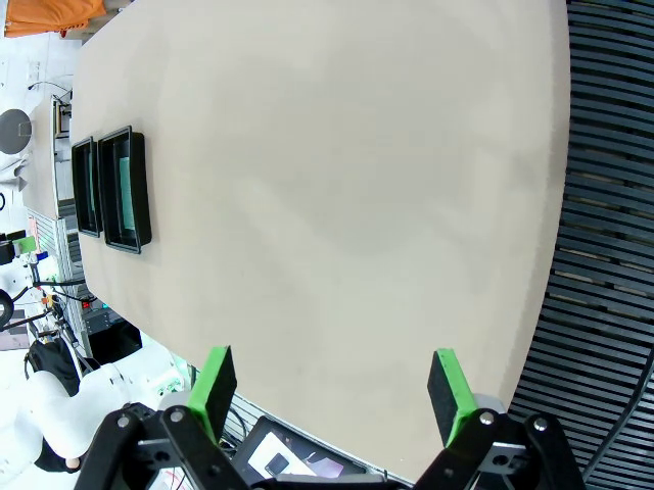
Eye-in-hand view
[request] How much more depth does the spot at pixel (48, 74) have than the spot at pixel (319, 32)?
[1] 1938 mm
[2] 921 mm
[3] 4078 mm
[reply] 1
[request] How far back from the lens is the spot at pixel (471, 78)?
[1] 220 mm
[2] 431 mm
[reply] 1
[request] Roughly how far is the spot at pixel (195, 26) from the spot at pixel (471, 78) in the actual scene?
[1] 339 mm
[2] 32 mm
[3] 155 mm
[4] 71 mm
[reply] 1
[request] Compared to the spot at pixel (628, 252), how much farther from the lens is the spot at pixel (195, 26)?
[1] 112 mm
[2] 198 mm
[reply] 2
